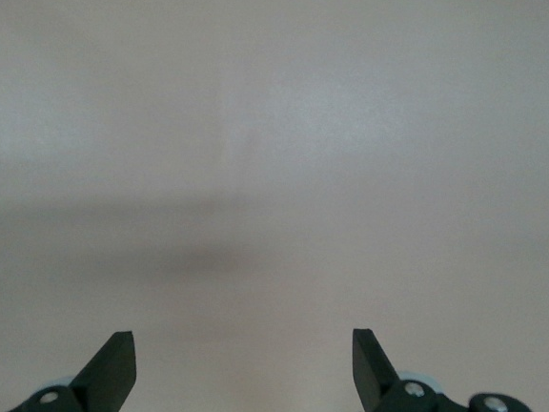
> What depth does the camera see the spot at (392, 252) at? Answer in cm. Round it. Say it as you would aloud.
Sixty-one centimetres
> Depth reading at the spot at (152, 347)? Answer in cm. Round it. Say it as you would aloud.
Sixty-three centimetres
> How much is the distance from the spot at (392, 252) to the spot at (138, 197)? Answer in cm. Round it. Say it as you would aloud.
Forty-two centimetres
